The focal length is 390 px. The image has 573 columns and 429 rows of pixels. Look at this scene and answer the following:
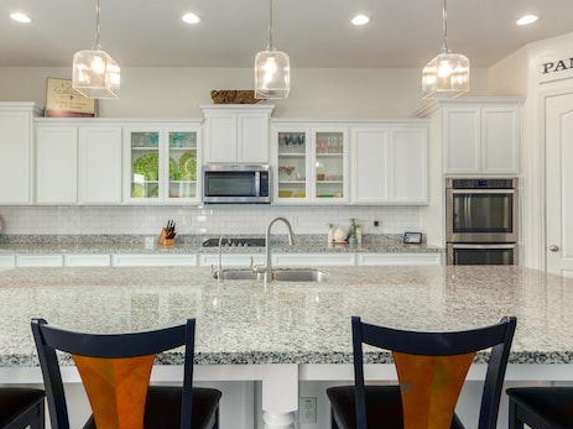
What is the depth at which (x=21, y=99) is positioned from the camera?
4.16 meters

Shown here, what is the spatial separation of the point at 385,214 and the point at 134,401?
3.78 meters

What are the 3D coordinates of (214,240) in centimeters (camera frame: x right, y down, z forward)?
(-77, 27, 413)

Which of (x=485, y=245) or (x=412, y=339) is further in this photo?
(x=485, y=245)

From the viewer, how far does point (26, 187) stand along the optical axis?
3.81 metres

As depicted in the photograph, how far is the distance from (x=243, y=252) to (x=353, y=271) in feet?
5.26

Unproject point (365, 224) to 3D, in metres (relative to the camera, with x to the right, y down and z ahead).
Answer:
(0.87, 0.11, 4.38)

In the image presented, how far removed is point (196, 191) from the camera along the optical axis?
4.05 m

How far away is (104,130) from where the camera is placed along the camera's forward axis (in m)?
3.90

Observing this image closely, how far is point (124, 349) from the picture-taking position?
0.87 metres

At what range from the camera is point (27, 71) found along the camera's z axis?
13.6 feet

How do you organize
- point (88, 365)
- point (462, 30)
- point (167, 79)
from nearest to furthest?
point (88, 365) → point (462, 30) → point (167, 79)

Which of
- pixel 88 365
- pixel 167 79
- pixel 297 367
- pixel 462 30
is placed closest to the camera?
pixel 88 365

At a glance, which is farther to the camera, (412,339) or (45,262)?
(45,262)

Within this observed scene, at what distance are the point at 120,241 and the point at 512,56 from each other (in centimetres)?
450

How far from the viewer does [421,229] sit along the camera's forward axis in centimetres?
438

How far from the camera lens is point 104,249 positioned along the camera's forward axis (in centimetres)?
370

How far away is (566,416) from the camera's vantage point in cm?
124

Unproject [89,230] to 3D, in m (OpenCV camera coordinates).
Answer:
(-2.16, 0.18, 4.20)

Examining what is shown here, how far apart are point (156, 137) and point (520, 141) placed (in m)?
3.57

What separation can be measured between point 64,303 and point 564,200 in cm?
397

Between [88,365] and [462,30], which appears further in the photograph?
[462,30]

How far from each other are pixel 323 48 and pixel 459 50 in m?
1.34
